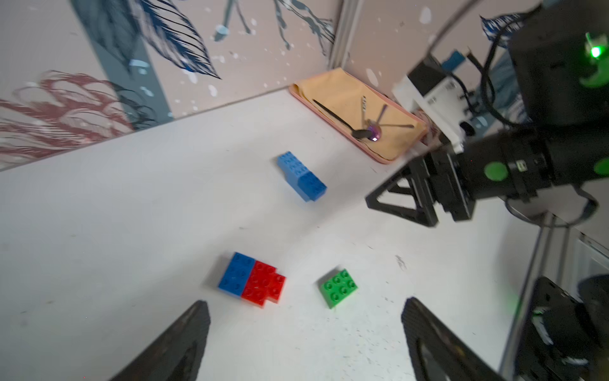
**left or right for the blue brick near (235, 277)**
Left

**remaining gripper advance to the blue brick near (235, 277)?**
5.6 in

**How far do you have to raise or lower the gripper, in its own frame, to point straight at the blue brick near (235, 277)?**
Down by 5.6 in

